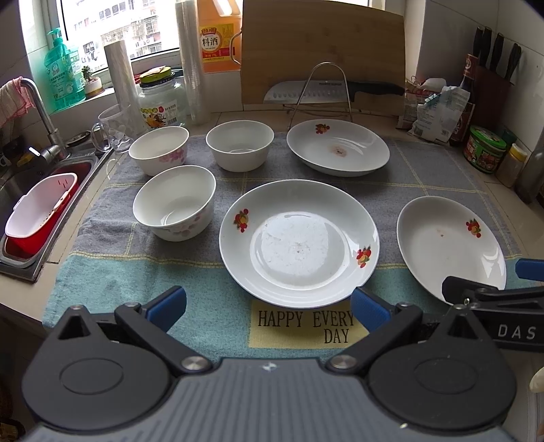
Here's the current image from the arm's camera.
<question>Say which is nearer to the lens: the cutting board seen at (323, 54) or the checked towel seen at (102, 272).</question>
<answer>checked towel</answer>
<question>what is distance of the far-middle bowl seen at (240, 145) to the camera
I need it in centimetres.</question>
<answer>42.8</answer>
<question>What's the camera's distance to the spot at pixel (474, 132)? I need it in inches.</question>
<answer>15.7</answer>
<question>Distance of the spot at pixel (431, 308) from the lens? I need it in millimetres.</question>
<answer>237</answer>
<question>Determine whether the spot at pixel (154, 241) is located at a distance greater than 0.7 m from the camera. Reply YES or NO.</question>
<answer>NO</answer>
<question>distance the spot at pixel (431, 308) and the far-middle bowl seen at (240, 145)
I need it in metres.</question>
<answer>0.385</answer>
